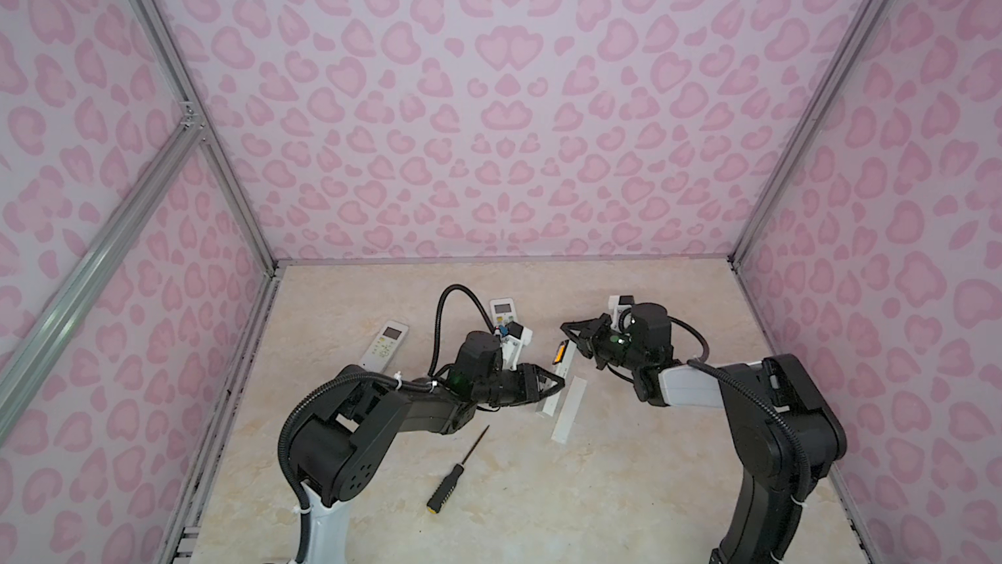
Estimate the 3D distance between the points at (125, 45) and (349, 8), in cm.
35.6
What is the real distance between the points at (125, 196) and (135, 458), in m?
0.424
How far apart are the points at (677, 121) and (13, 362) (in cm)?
112.5
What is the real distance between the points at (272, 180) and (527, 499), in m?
0.842
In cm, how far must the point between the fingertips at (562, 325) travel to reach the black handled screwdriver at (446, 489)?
37.9
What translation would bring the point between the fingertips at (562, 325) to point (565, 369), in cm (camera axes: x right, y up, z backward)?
-0.6, -7.7, 7.1
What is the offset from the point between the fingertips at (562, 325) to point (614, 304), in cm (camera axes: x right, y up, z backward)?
9.5, 4.3, 3.3
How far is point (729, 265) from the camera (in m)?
1.244
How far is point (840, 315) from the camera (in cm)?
94.9
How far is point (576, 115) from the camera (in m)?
0.985
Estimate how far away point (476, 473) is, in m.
0.889
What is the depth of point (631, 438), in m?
0.936
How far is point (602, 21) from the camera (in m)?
0.856
